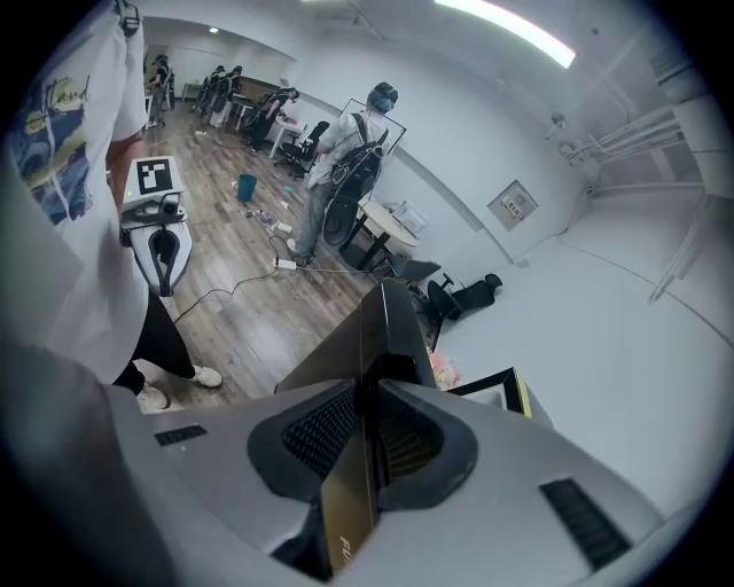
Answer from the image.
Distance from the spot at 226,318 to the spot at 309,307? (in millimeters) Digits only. 679
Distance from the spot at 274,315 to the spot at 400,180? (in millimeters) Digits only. 2556
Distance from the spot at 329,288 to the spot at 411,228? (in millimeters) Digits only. 1209
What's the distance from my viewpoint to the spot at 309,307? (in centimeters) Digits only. 151.2
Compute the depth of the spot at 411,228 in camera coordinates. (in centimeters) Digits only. 201.9
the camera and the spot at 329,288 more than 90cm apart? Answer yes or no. yes
